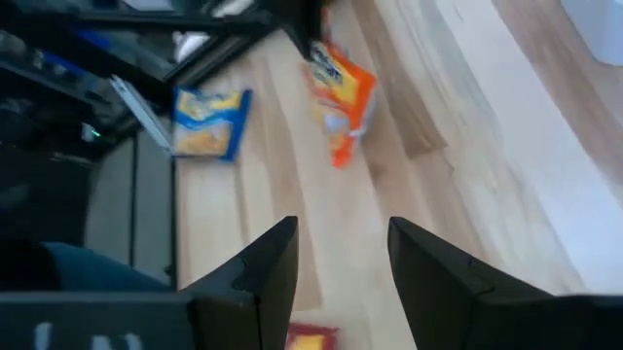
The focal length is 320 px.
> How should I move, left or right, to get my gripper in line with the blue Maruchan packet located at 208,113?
left
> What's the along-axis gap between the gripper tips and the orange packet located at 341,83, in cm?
19.4
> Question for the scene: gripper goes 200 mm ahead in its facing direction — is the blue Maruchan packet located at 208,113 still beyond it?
yes
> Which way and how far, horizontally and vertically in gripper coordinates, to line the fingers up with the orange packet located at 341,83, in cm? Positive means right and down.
(1.1, -3.6)
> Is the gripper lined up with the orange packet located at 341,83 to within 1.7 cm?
no
